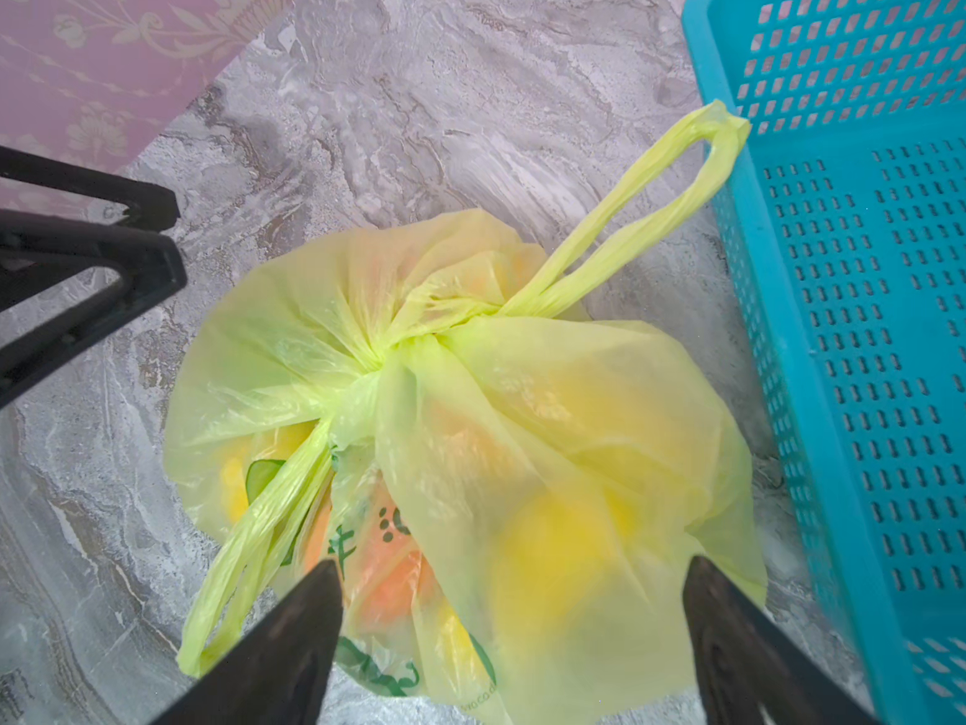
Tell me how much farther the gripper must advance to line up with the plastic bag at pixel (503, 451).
4.5 cm
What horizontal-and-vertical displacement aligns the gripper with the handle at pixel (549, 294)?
1.8 cm to the right, 2.8 cm up
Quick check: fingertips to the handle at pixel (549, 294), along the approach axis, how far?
9.7 cm
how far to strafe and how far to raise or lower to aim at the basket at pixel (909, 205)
26.7 cm to the right, 3.9 cm up
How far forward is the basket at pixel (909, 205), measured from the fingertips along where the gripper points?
22.0 cm
